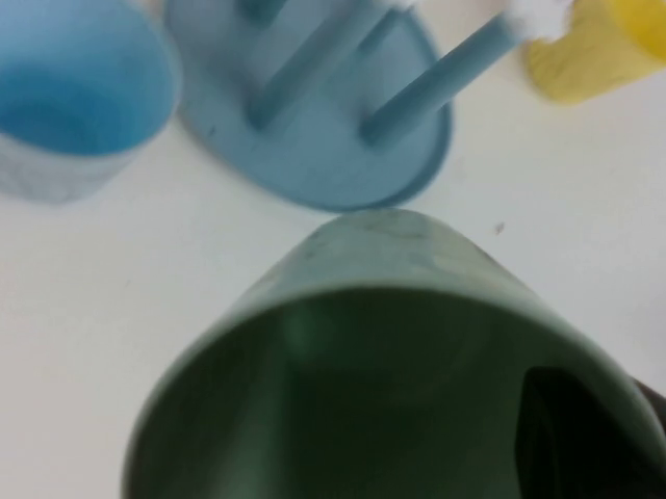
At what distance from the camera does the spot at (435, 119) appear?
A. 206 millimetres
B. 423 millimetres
B.
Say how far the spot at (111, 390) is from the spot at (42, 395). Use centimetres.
2.8 centimetres.
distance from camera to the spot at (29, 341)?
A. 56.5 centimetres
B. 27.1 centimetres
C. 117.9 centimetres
B.
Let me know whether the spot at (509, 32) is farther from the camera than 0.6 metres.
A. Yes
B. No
B.
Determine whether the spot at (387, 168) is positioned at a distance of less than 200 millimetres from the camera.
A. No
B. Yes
A.
